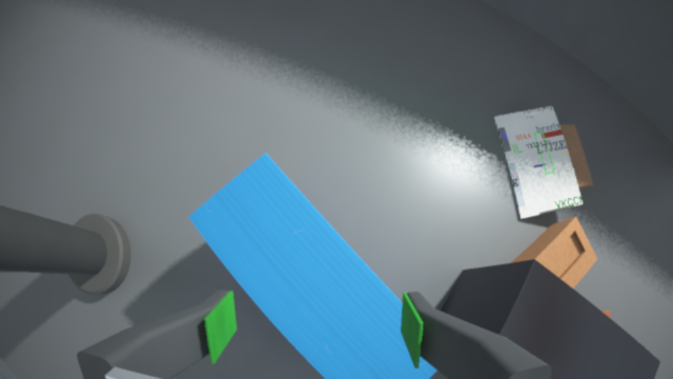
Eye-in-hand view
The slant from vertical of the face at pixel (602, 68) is 1°.
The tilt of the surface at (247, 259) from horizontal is 0°.
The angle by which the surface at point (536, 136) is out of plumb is 68°.
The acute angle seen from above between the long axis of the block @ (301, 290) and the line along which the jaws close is 48°.
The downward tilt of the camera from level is 73°.
